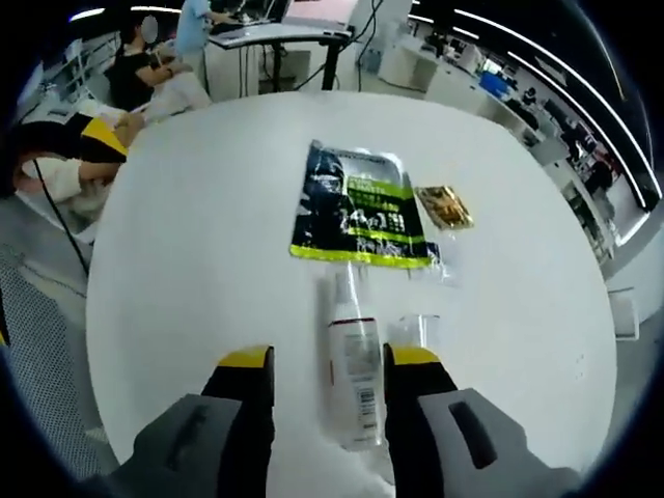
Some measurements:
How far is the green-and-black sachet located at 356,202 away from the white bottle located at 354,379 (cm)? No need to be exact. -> They're about 15 centimeters apart.
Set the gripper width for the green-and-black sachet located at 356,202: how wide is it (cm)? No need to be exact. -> I'd estimate 12 centimeters.
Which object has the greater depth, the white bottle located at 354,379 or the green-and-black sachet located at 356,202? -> It would be the green-and-black sachet.
